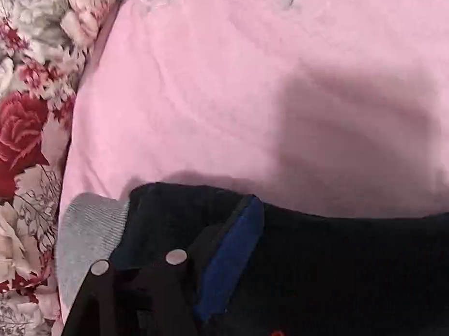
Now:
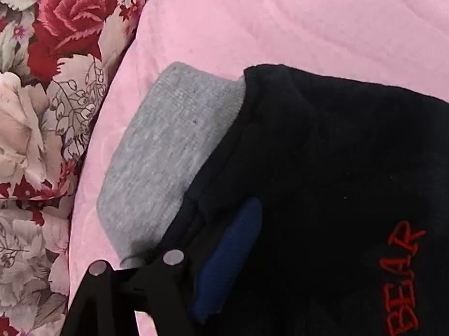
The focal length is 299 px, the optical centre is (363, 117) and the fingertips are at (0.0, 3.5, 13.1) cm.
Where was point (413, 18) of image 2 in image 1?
[307, 86]
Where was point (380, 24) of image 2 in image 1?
[271, 100]
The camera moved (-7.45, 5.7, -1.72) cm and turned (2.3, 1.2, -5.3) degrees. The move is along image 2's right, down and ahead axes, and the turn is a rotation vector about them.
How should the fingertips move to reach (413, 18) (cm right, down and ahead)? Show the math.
In image 1: (307, 86)
Lens distortion: small
With the camera's turn undone = (307, 86) rotated by (-2.3, -1.2, 5.3) degrees = (303, 93)
Parallax in x = 303 − 413 = -110 px
Pixels from centre = 303 − 363 = -60 px
Depth = (focal length × move right − pixels from centre × move ahead) / parallax = (299 × (-7.45) − (-60) × (-1.72)) / (-110) = (-2227.55 − 103.2) / (-110) = -2330.75 / (-110) = 21.2 cm
Right of the camera ≈ 3.7 cm
Down from the camera ≈ -7.5 cm
Offset = (right, down, depth) − fingertips = (3.7, -7.5, 21.2) − (0.0, 3.5, 13.1) = (3.7, -11.0, 8.1) cm
If I closed now, would that point be between the fingertips? no
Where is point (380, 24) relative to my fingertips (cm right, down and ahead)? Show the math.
In image 1: (271, 100)
Lens distortion: small
With the camera's turn undone = (271, 100) rotated by (-2.3, -1.2, 5.3) degrees = (266, 103)
Parallax in x = 266 − 380 = -114 px
Pixels from centre = 266 − 363 = -97 px
Depth = (focal length × move right − pixels from centre × move ahead) / parallax = (299 × (-7.45) − (-97) × (-1.72)) / (-114) = (-2227.55 − 166.84) / (-114) = -2394.39 / (-114) = 21.0 cm
Right of the camera ≈ 1.3 cm
Down from the camera ≈ -6.8 cm
Offset = (right, down, depth) − fingertips = (1.3, -6.8, 21.0) − (0.0, 3.5, 13.1) = (1.3, -10.3, 7.9) cm
If I closed now, would that point be between the fingertips? no
